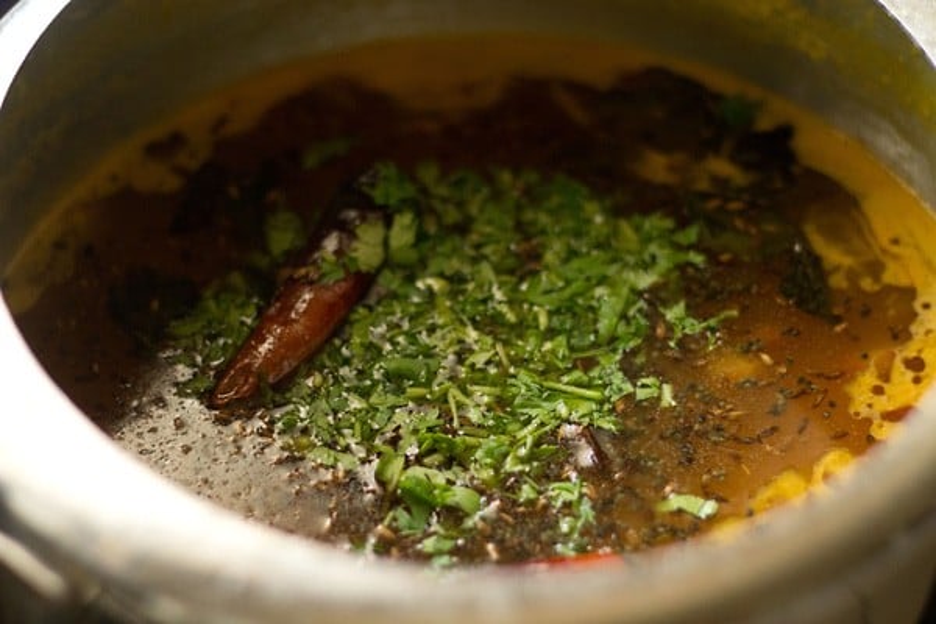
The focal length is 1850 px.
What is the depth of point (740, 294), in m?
0.362
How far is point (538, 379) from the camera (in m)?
0.343
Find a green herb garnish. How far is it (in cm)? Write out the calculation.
Position in the image: (489, 348)
Opposite edges: (370, 473), (616, 211)
Size in the image = √((616 − 370)² + (473 − 211)²) = 359 px
True size ≈ 6.8 cm
Distance = focal length × true size / size in the image = 1850 × 6.8 / 359 = 35.0 cm
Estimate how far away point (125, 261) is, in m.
0.365
